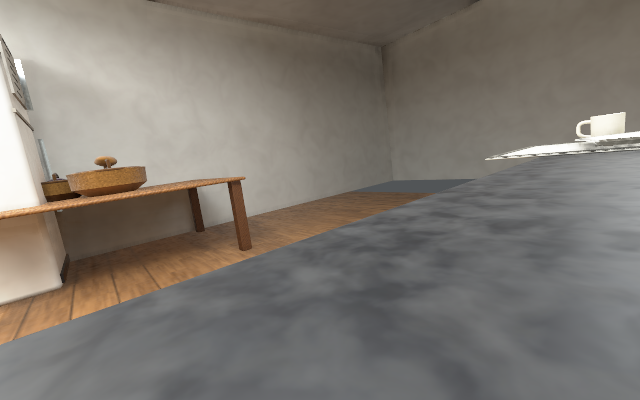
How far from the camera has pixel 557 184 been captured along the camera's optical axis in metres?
0.397

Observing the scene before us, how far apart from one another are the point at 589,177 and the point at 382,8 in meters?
5.361

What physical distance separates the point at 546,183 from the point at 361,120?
6097 millimetres

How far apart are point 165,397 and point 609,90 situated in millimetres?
5774

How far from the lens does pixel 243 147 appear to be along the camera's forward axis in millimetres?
4581

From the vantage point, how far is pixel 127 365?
0.130m

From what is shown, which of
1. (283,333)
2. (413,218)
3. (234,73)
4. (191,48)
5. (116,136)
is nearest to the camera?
(283,333)

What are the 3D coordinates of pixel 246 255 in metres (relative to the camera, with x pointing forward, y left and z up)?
(2.689, 0.683, -0.516)

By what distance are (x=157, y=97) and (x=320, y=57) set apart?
3.040 meters

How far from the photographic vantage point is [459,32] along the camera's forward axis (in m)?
5.247

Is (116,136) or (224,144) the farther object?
(224,144)

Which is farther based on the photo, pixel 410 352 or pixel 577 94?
pixel 577 94

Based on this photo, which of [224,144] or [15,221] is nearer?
[15,221]

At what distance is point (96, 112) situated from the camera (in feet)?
11.210

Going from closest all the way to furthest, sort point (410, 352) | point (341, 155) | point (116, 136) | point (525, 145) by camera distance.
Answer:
point (410, 352), point (116, 136), point (525, 145), point (341, 155)

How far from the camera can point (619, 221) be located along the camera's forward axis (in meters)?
0.227

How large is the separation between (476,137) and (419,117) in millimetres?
1267

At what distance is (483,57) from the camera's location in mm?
5032

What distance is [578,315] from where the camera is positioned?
0.405ft

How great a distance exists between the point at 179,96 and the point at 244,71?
1.113 m

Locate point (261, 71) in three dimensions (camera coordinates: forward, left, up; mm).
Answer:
(4728, 956, 2100)

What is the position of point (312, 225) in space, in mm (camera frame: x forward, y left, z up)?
(3519, 91, -310)

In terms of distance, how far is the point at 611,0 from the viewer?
3.780 meters
